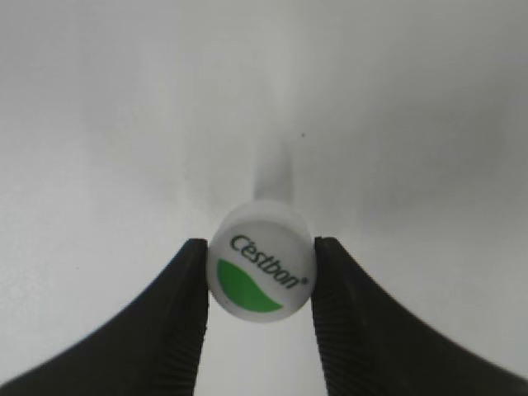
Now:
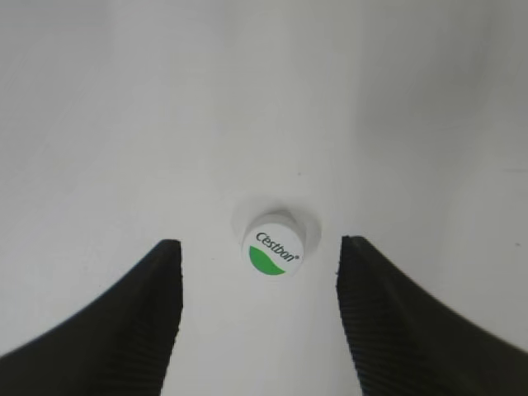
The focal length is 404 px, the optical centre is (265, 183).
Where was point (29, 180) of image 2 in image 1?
out of view
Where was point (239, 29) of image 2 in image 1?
out of view
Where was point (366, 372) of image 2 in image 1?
on the gripper
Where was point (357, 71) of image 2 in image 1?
out of view
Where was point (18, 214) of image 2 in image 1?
out of view
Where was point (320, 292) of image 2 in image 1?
hidden
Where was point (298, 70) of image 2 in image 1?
out of view
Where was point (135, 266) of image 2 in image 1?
on the gripper
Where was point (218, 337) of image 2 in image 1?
hidden
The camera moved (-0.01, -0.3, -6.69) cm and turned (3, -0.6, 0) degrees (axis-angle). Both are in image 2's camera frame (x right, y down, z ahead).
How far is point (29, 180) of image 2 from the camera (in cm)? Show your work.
In image 1: out of view, so can't triangulate
Depth by eye ≈ 21.2 cm
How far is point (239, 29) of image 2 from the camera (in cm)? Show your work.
In image 1: out of view, so can't triangulate
Depth by eye ≈ 18.6 cm
